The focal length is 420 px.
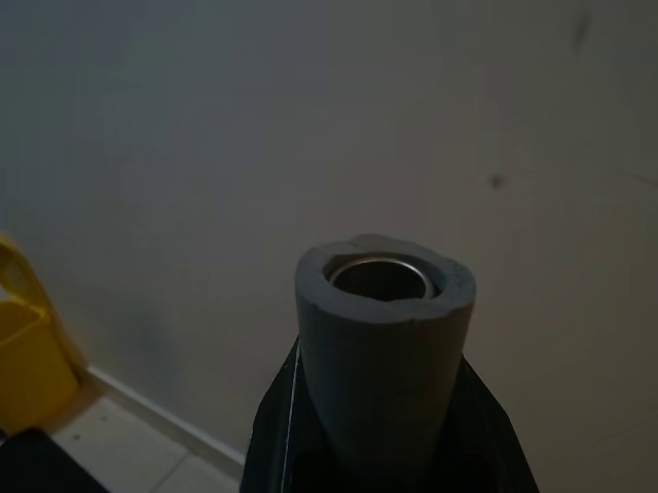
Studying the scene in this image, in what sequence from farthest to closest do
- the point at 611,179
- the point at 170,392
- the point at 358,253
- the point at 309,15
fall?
the point at 170,392
the point at 309,15
the point at 611,179
the point at 358,253

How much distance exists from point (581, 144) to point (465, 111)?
0.081m

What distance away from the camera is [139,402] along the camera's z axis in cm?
105.5

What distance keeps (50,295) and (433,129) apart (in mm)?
1107

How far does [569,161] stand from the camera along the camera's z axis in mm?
287

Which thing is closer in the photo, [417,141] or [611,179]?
[611,179]

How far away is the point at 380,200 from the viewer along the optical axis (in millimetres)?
383

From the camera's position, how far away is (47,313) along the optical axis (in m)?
1.111

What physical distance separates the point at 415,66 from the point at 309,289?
0.289 meters

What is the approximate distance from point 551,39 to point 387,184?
162 millimetres

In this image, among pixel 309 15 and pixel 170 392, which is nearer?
pixel 309 15

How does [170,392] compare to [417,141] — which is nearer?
[417,141]

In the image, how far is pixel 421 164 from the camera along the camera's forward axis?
13.64 inches

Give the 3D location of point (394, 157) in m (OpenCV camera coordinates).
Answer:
(0.055, -0.073, 0.356)

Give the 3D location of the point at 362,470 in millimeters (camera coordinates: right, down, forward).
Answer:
(5, 36, 65)

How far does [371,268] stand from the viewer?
2.96 inches

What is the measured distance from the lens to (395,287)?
76mm

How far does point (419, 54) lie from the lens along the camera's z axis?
30.4cm

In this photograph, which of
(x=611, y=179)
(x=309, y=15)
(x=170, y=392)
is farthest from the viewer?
(x=170, y=392)

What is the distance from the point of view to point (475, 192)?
13.08 inches

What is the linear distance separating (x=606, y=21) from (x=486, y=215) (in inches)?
5.79

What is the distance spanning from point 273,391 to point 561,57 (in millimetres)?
282

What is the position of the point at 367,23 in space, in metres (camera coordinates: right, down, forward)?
(0.028, -0.166, 0.313)
